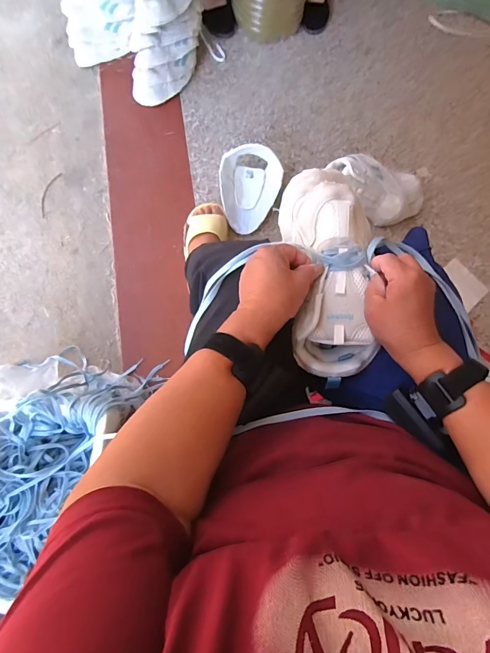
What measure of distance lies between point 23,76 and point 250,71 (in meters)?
0.64

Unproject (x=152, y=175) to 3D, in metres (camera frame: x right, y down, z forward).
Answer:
(-0.240, -0.393, 0.952)

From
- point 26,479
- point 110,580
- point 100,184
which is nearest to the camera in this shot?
point 110,580

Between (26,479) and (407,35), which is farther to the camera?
(407,35)

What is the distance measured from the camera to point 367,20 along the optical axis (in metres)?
1.10

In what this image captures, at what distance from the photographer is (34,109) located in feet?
3.33

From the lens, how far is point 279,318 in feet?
1.17

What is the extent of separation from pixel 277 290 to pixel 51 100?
3.424 ft

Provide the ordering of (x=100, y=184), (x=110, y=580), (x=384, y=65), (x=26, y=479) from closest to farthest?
(x=110, y=580)
(x=26, y=479)
(x=100, y=184)
(x=384, y=65)

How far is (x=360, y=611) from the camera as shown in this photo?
0.601ft

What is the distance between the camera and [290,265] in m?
0.40

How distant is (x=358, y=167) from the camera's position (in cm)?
85.0

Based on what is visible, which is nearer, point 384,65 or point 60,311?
point 60,311

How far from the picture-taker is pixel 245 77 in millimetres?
1023

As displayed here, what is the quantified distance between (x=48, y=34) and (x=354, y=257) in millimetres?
1194

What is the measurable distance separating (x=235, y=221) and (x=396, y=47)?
29.97 inches

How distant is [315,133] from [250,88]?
220 mm

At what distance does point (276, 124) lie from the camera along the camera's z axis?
3.290 ft

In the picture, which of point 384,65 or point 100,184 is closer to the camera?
point 100,184

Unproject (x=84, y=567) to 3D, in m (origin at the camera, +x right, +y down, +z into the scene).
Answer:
(-0.087, 0.132, 0.202)

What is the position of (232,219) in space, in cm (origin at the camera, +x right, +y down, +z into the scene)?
(-3.2, -26.6, 91.0)

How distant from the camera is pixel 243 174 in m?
0.94

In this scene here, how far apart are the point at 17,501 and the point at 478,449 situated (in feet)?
2.47
